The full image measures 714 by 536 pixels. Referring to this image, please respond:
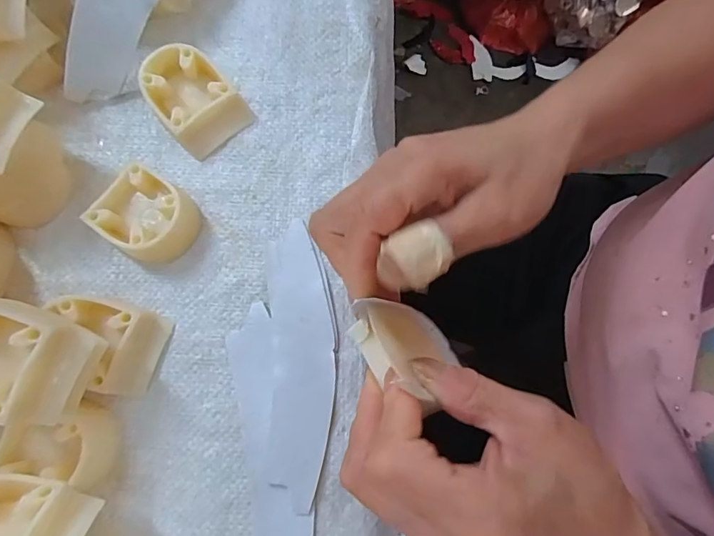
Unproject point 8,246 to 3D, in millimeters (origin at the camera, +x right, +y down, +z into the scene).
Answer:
(-199, -13, 277)

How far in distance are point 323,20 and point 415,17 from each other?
0.938 m

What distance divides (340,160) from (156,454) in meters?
0.196

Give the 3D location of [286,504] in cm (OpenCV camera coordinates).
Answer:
(-3.6, 12.3, 24.1)

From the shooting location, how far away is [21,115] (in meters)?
0.246

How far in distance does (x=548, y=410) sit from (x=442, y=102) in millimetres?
1013

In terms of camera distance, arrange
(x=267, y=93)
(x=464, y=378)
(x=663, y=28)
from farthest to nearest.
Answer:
1. (x=267, y=93)
2. (x=663, y=28)
3. (x=464, y=378)

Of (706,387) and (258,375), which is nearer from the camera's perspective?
(706,387)

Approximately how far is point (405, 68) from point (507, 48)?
0.258m

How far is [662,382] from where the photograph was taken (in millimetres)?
217

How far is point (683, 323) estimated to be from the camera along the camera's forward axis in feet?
0.714

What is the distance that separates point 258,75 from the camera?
0.297m

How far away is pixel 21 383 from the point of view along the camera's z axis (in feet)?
0.691

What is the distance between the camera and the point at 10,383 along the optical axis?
21.2 centimetres

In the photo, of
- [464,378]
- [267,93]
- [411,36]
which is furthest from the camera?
[411,36]

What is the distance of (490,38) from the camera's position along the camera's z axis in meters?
1.076

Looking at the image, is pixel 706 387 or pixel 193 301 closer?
pixel 706 387

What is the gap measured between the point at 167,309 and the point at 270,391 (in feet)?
0.254

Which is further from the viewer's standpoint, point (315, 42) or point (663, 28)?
point (315, 42)

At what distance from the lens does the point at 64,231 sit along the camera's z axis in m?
0.286

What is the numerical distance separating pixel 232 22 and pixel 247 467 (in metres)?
0.273

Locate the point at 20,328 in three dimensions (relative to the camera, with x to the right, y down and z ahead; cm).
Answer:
(-14.6, 2.6, 20.9)

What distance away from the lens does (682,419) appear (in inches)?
7.76
